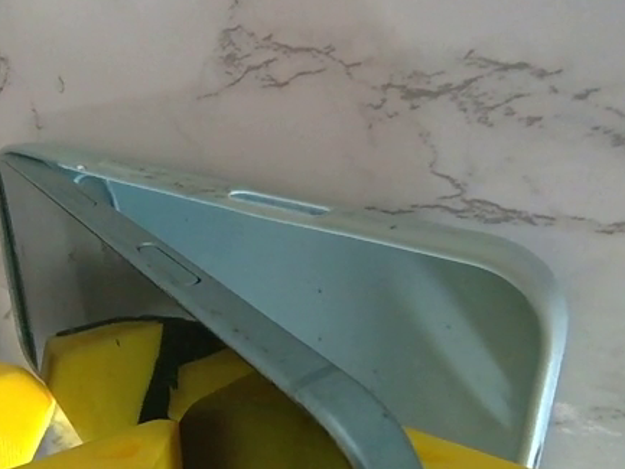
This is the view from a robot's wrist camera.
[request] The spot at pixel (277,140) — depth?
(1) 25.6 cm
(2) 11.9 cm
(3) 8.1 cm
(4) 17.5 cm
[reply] (2) 11.9 cm
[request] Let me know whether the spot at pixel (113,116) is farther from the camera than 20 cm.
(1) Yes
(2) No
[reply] (2) No
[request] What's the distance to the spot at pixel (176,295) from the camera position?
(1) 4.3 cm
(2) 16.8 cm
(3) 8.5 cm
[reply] (3) 8.5 cm
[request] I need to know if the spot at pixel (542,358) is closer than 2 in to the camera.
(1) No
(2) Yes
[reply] (1) No
